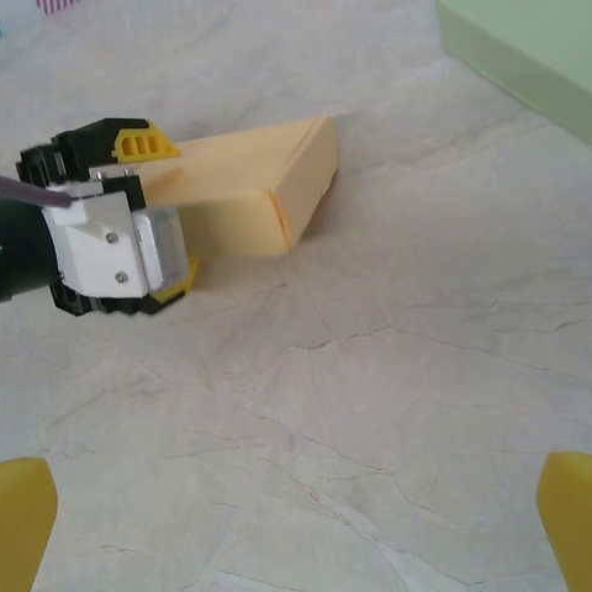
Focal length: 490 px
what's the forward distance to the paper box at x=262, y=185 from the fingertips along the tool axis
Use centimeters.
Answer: About 21.4 centimeters.
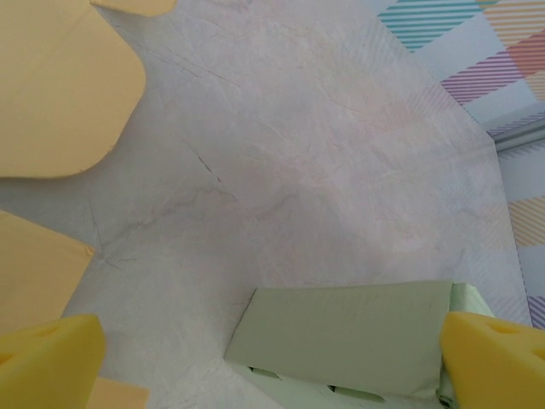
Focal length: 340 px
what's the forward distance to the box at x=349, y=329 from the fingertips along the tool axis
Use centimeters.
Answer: About 2.2 centimeters.
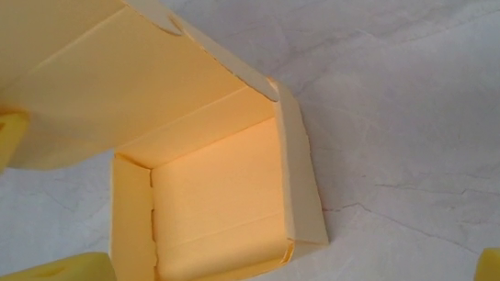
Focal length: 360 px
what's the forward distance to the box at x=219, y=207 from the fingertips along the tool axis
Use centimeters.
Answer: About 14.8 centimeters.
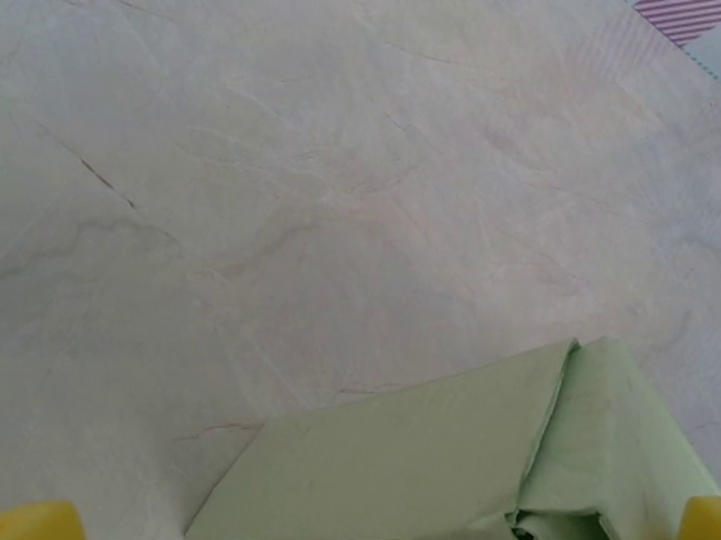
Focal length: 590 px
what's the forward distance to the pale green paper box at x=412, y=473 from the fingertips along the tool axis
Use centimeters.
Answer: About 0.9 centimeters.
